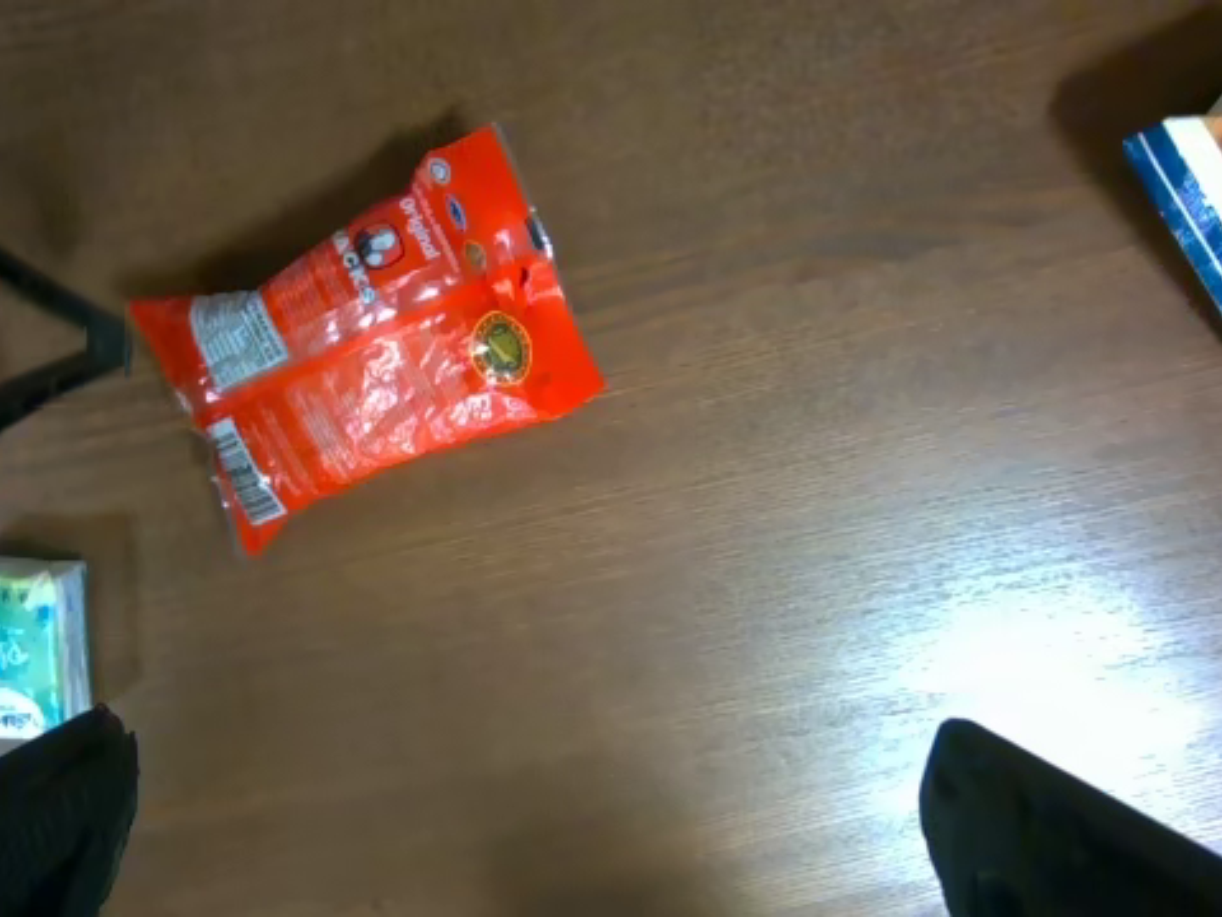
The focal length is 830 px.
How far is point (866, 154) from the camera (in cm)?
33.3
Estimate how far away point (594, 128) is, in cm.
33.6
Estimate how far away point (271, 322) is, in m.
0.31
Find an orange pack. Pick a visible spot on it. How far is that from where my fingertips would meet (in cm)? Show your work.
Where the fingertips would meet: pixel (523, 760), depth: about 9.5 cm
Orange pack: pixel (398, 352), depth: about 31.3 cm
Ahead = object depth - fingertip depth = 31.3 - 9.5 = 21.8 cm
Right of the fingertips: about -4.8 cm
Down from the fingertips: about -7.4 cm
Straight-line distance = sqrt(ahead^2 + right^2 + down^2) = sqrt(21.8^2 + (-4.8)^2 + (-7.4)^2) = 23.5 cm
